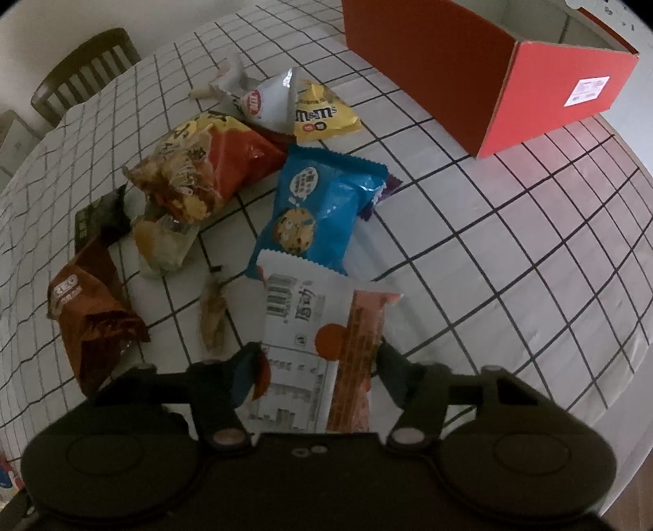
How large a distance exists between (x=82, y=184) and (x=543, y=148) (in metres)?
0.47

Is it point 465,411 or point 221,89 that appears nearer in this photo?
point 465,411

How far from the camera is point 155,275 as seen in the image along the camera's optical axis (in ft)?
0.65

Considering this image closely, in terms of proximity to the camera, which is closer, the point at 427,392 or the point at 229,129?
the point at 427,392

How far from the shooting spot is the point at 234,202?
21.2cm

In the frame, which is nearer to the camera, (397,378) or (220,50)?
(397,378)

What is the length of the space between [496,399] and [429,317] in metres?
0.10

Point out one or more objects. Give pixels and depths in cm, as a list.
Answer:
- red box [543,94]: 13.7 cm
- white-orange wafer packet [309,339]: 13.9 cm

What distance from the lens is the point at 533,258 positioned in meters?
0.17

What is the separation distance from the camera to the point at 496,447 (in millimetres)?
47

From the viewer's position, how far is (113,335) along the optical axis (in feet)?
0.54

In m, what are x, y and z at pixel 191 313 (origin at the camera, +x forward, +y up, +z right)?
(0.189, -0.024, -0.086)

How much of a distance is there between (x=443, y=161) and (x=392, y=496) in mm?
215

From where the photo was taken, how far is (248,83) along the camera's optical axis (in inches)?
9.03

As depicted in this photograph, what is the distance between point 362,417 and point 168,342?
13.4 cm

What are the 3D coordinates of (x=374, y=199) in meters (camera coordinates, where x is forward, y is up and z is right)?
(0.184, 0.050, 0.034)

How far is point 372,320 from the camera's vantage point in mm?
136

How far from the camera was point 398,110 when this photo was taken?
220 mm
